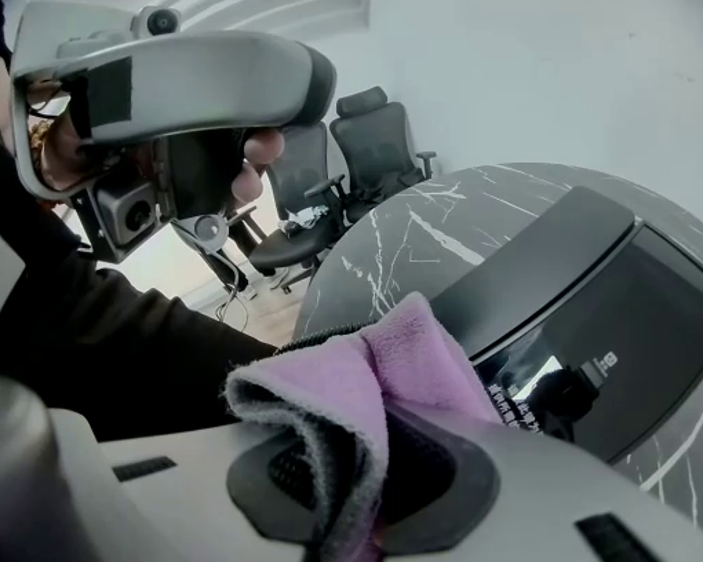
Compare the surface at (252, 274) with the cloth @ (389, 376): which one is closer to the camera?
the cloth @ (389, 376)
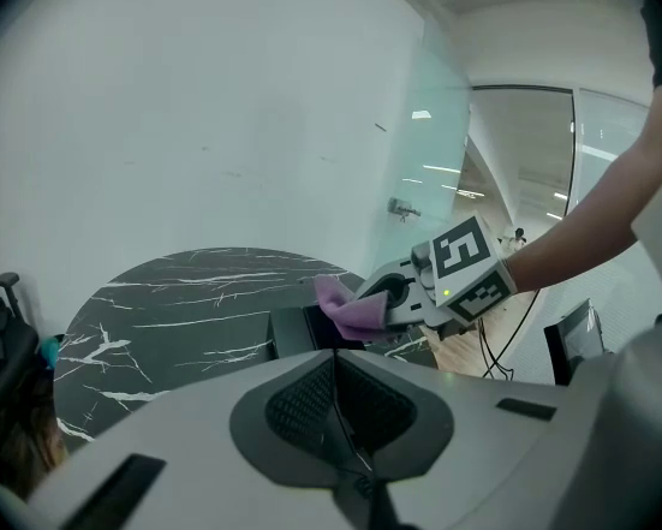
Compare the cloth @ (349, 307) with the surface at (382, 422): which one is closer to the camera?
the surface at (382, 422)
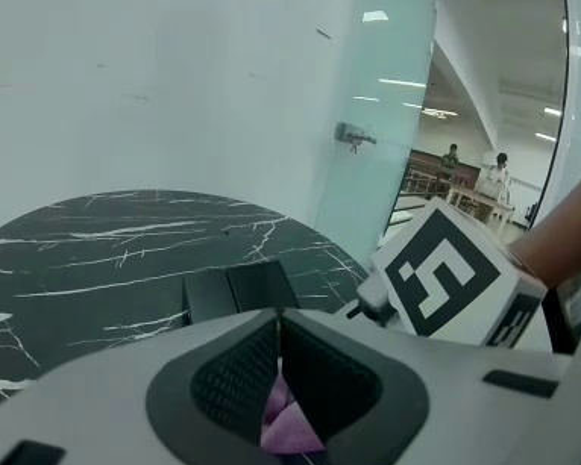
Compare the phone @ (237, 291) with the surface at (226, 223): which one is closer to the camera?
the phone @ (237, 291)
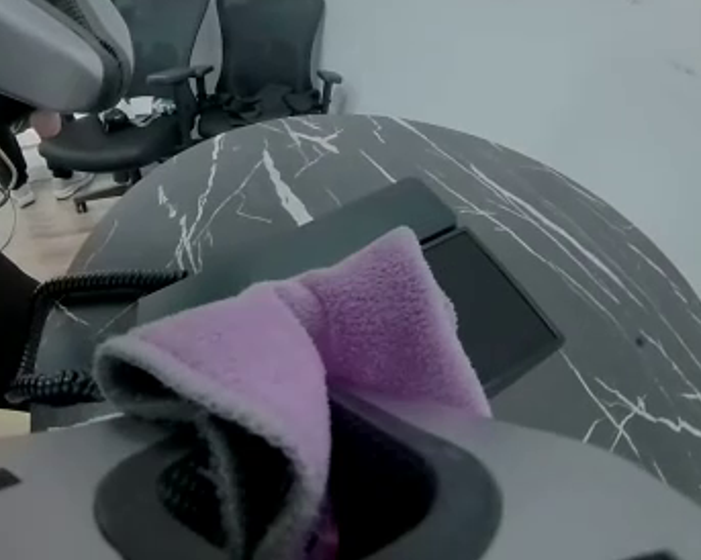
Compare the surface at (538, 291) with the desk phone @ (448, 264): which one is closer to the camera?
the desk phone @ (448, 264)
